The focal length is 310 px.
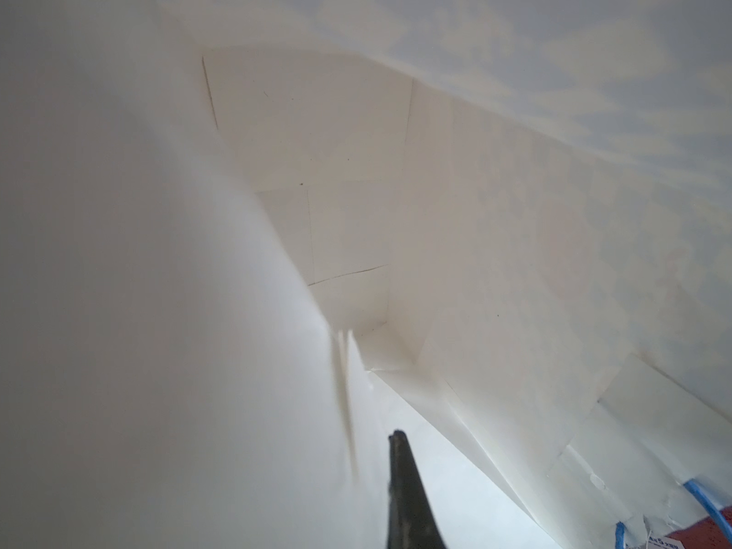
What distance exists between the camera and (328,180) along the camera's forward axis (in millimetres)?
276

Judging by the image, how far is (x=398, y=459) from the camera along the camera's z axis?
77 millimetres

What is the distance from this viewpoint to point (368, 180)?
28.8 cm

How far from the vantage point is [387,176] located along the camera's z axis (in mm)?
291
